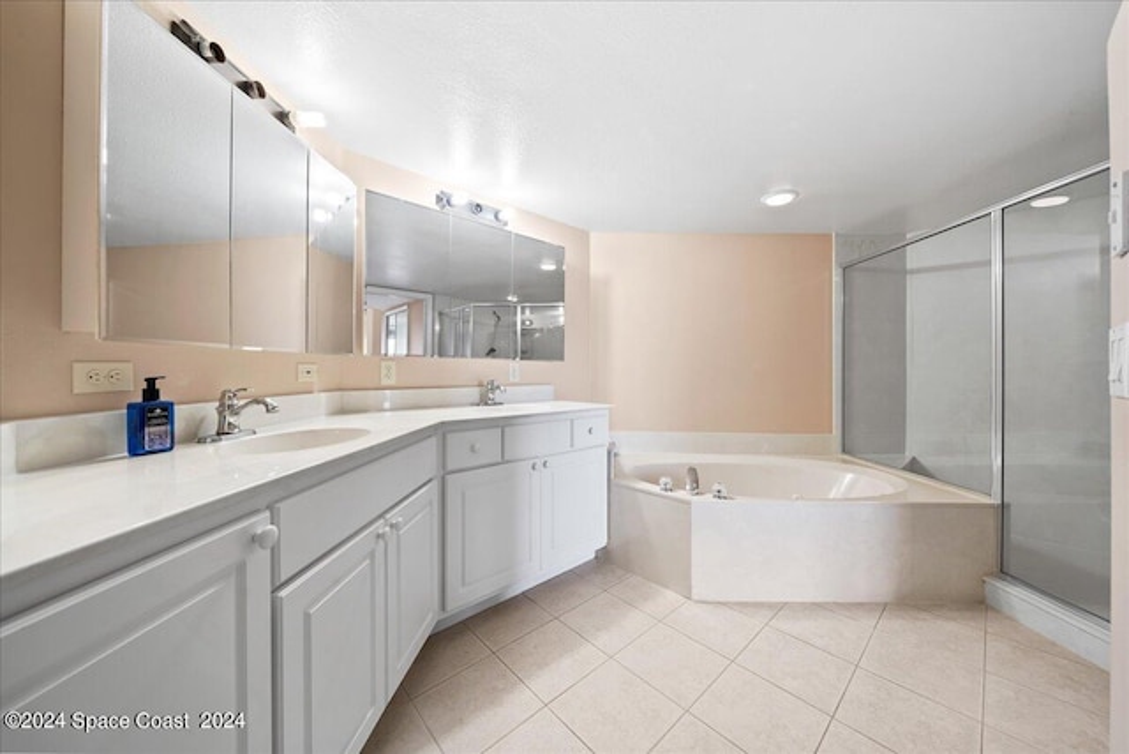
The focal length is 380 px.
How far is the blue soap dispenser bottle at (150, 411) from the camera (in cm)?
89.9
